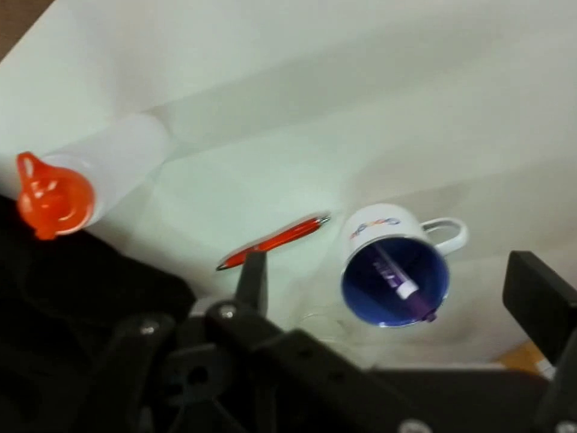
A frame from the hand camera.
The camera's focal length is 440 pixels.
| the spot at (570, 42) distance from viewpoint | 0.384 metres |
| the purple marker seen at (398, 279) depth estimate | 0.408 metres |
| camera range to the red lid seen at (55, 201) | 0.275 metres |
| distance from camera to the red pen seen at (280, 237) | 0.463 metres |
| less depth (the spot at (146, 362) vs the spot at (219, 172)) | the spot at (146, 362) |
